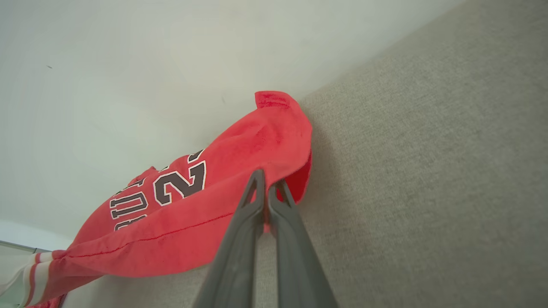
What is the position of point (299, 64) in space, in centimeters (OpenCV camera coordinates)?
(4.3, -18.8, 37.3)

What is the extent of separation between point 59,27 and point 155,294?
0.43 metres

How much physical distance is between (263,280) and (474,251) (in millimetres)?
129

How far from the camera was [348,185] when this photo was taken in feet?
0.52

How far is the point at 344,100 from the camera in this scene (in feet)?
0.71

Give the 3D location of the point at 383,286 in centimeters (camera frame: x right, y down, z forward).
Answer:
(6.1, 6.6, 11.5)

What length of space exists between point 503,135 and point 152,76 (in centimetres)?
47.8

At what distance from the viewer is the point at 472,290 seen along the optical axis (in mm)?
94

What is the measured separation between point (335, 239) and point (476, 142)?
0.11 metres

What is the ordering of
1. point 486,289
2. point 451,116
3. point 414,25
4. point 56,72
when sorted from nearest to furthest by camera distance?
point 486,289, point 451,116, point 414,25, point 56,72

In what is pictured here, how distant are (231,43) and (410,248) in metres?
0.37

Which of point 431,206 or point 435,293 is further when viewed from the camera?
point 431,206

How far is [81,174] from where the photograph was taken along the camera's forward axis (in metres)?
0.60

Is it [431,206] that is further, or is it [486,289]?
[431,206]

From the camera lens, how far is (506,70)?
13.9cm

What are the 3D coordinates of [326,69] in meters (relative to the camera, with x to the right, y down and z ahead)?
(0.093, -0.182, 0.379)

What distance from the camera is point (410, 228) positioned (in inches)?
4.80

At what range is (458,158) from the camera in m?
0.13

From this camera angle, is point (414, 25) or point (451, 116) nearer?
point (451, 116)

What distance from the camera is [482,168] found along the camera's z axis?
117 mm

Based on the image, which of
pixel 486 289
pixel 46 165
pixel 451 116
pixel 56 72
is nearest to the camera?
pixel 486 289

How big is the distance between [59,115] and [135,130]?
0.16 m

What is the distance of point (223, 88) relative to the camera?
1.340 ft
